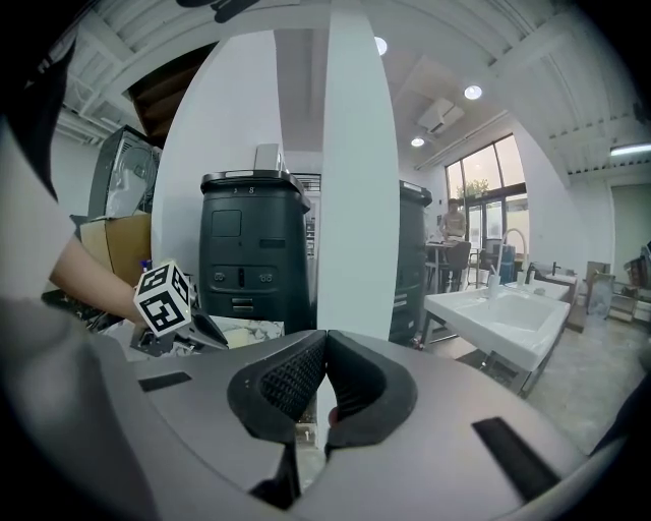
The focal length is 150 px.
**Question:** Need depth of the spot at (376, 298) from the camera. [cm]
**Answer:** 39.7cm

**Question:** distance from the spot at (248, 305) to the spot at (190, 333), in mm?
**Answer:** 507mm

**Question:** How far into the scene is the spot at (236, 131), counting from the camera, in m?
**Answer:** 1.065m

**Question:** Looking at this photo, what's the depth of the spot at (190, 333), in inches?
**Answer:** 7.6in

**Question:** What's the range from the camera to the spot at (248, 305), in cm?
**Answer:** 66.7cm

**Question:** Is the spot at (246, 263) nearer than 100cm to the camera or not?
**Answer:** yes

